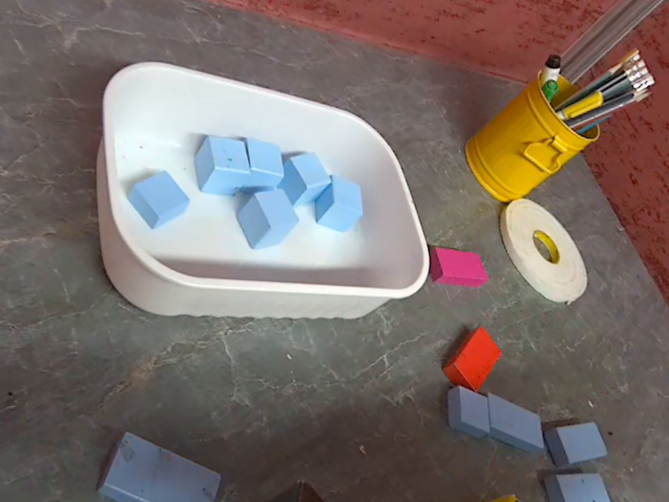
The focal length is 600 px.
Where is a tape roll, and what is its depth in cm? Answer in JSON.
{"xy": [535, 230], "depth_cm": 68.4}
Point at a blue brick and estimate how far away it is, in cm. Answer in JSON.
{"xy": [158, 198], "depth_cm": 41.3}
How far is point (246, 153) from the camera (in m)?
0.465
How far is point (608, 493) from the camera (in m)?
0.516
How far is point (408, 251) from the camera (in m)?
0.477
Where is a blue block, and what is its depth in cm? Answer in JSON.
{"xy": [152, 481], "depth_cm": 32.1}
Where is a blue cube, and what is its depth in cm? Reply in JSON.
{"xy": [264, 216], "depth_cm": 43.7}
